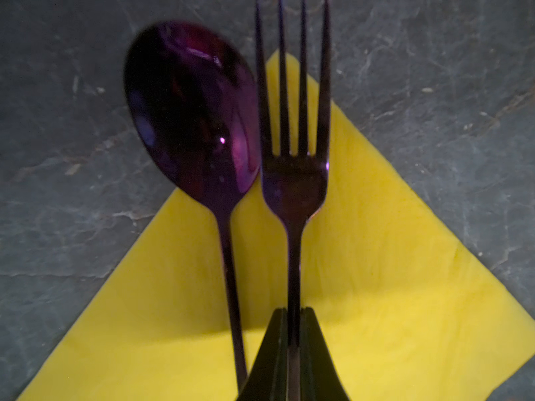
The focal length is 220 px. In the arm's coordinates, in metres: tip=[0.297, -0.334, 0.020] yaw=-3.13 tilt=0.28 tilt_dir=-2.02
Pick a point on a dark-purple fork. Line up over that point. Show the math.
Dark-purple fork: pixel (293, 187)
Spot straight below the gripper: (287, 309)
Error right in the picture ~ 0.001 m
Error up in the picture ~ 0.055 m
Picture right, in the arm's axes = (cos(yaw), sin(yaw)) = (cos(-3.13), sin(-3.13)) = (-1.000, -0.012)
Picture up, in the arm's axes = (-sin(yaw), cos(yaw)) = (0.012, -1.000)
Move = error right * picture right + error up * picture up = 0.001 * (-1.000, -0.012) + 0.055 * (0.012, -1.000) = (0.000, -0.055) m
Target = tip + move = (0.297, -0.334) + (0.000, -0.055) = (0.297, -0.389) m
Length of the move = sqrt(0.000**2 + (-0.055)**2) = 0.055 m
Lined up before moving (within 0.02 m)? 0.055 >= 0.02, so no
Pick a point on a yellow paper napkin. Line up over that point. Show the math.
Yellow paper napkin: pixel (383, 278)
Spot straight below the gripper: (287, 309)
Error right in the picture ~ 0.044 m
Error up in the picture ~ 0.012 m
Picture right, in the arm's axes = (cos(yaw), sin(yaw)) = (cos(-3.13), sin(-3.13)) = (-1.000, -0.012)
Picture up, in the arm's axes = (-sin(yaw), cos(yaw)) = (0.012, -1.000)
Move = error right * picture right + error up * picture up = 0.044 * (-1.000, -0.012) + 0.012 * (0.012, -1.000) = (-0.044, -0.013) m
Target = tip + move = (0.297, -0.334) + (-0.044, -0.013) = (0.253, -0.347) m
Length of the move = sqrt((-0.044)**2 + (-0.013)**2) = 0.046 m
Lined up before moving (within 0.02 m)? 0.046 >= 0.02, so no
